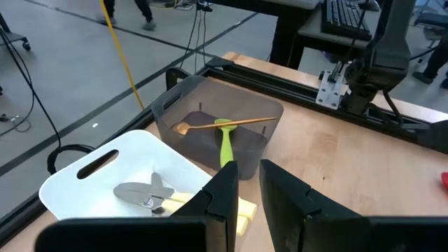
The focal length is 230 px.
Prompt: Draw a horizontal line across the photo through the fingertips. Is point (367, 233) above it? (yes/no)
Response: No.

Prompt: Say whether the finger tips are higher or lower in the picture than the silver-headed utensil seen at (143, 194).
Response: Higher.

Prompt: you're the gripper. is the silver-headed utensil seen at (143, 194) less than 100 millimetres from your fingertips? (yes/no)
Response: No.

